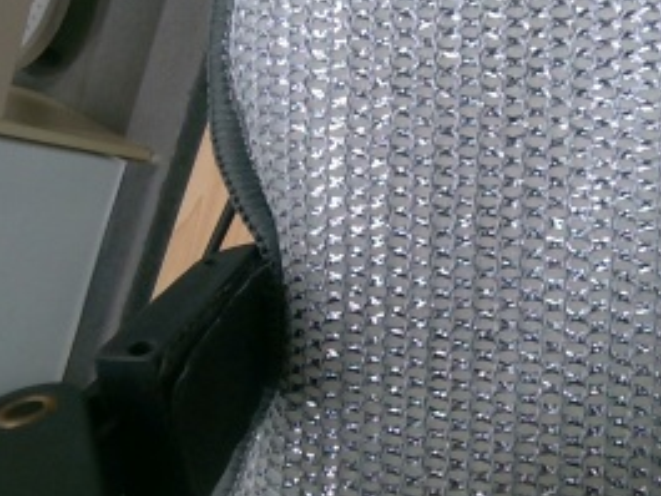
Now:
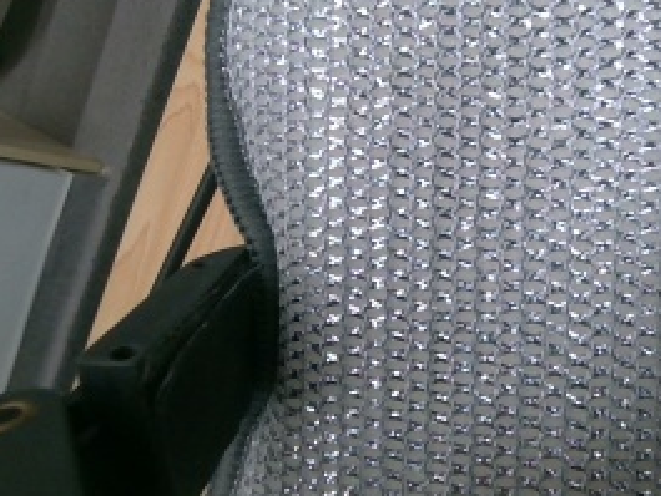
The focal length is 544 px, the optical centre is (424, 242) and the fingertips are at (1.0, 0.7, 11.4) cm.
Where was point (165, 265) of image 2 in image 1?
[208, 248]
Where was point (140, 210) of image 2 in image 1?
[195, 188]
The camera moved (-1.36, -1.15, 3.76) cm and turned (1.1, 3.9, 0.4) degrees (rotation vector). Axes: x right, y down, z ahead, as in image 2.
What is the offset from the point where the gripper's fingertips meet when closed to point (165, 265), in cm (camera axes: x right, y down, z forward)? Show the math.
In image 1: (208, 248)
Lens distortion: small
With the camera's turn undone = (208, 248) rotated by (-1.1, -3.9, -0.4) degrees = (164, 260)
Disparity in y = 260 - 265 = -5 px, too small to triangulate
Depth by eye: about 30.0 cm
Right of the camera = (x - centre x) * depth / focal length = (165 - 424) * 30.0 / 544 = -14.3 cm
Down from the camera = (y - centre y) * depth / focal length = (265 - 242) * 30.0 / 544 = 1.3 cm
Offset = (right, down, depth) - fingertips = (-14.3, 1.3, 30.0) - (1.0, 0.7, 11.4) = (-15.3, 0.6, 18.6) cm
Would the fingertips close on that exact spot? no
